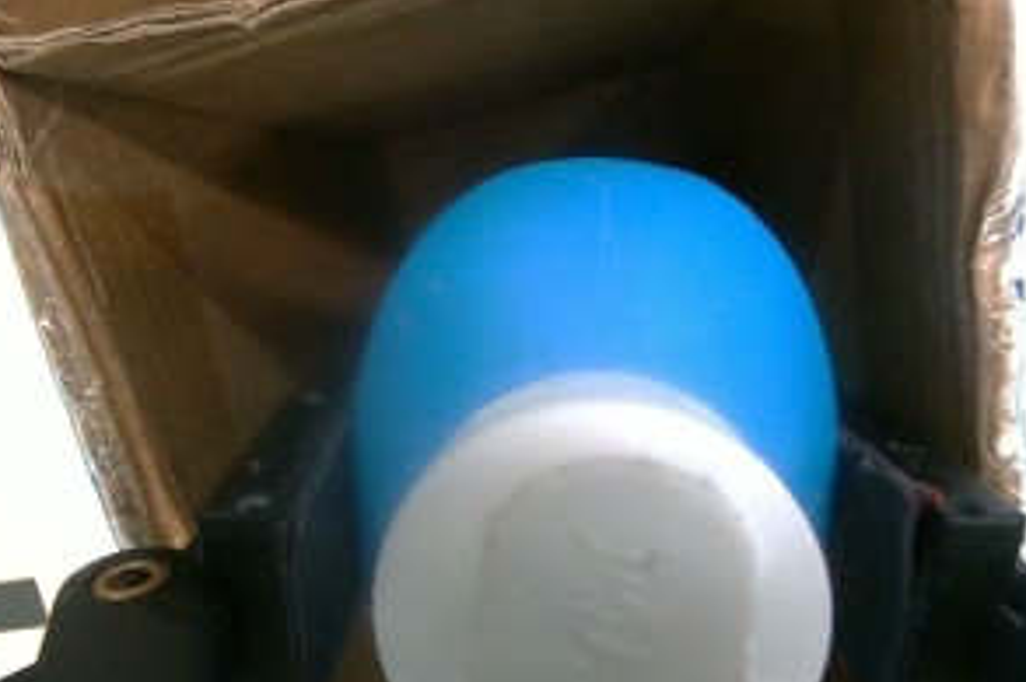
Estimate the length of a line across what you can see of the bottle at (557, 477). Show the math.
Actual span ≈ 5.0 cm
Edge pixels: (358, 477), (831, 477)
Span in pixels = 831 - 358 = 473 px
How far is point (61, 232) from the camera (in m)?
0.08
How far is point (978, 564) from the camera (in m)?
0.07
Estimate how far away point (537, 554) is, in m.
0.06
